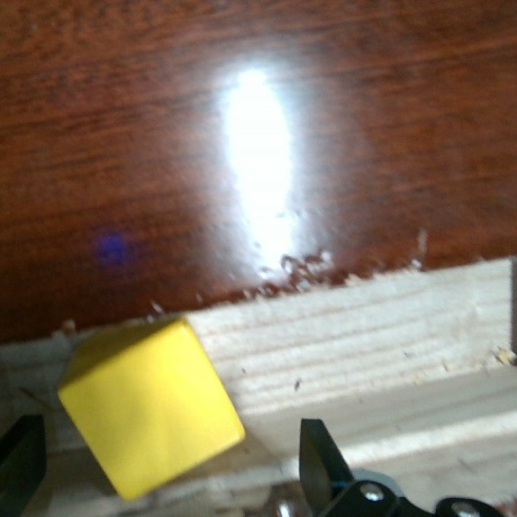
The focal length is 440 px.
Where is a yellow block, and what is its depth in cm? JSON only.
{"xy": [143, 393], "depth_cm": 13.2}
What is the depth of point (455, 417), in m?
0.18
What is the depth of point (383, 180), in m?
0.11
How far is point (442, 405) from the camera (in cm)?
19.3
